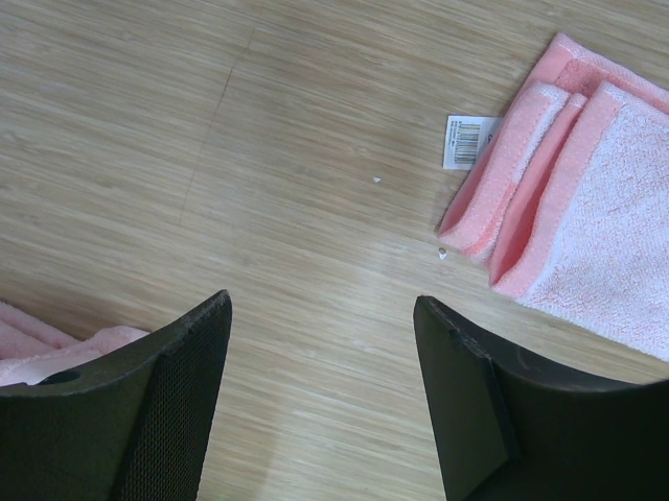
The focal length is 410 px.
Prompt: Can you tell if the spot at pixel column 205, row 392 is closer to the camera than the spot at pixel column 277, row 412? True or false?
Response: true

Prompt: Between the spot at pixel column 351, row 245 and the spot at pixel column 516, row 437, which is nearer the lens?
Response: the spot at pixel column 516, row 437

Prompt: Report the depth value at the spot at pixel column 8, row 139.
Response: 257 mm

